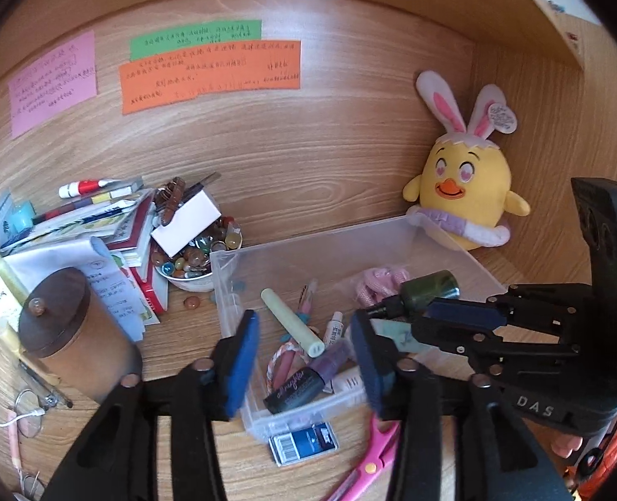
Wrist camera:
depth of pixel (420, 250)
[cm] 31.4 cm from the camera.
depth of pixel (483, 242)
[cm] 27.6 cm from the camera.
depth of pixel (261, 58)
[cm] 22.1 cm from the camera.
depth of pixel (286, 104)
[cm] 26.8 cm from the camera.
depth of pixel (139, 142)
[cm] 22.5 cm from the camera.
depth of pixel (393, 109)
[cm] 31.6 cm from the camera.
